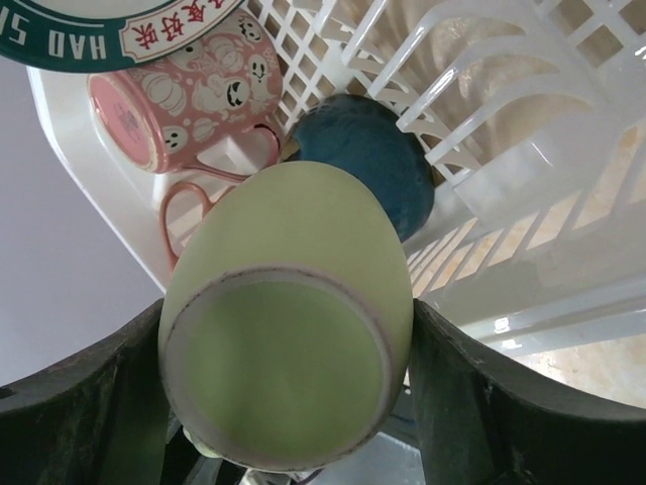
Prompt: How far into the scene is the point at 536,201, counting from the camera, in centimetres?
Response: 20.3 cm

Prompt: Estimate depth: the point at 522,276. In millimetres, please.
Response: 154 mm

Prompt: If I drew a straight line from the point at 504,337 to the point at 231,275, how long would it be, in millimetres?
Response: 99 mm

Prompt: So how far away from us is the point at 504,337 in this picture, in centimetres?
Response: 14.6 cm

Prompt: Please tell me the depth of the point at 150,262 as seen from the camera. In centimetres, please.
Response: 40.6 cm

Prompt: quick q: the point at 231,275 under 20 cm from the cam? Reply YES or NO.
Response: YES

